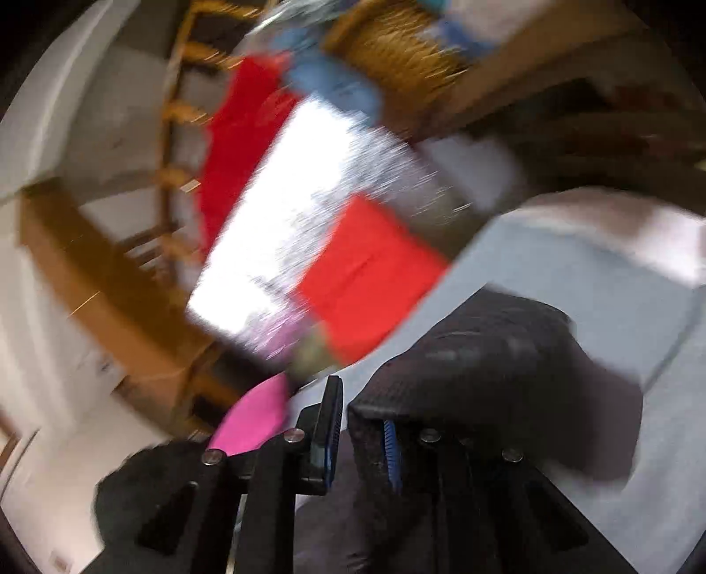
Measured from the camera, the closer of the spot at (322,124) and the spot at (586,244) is the spot at (586,244).
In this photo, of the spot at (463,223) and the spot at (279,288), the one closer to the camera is the spot at (463,223).
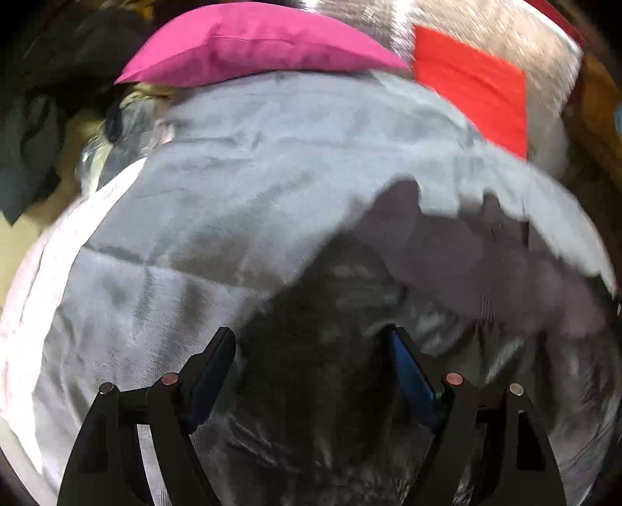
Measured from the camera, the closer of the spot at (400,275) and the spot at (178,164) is the spot at (400,275).
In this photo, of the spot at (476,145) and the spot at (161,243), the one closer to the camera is the spot at (161,243).
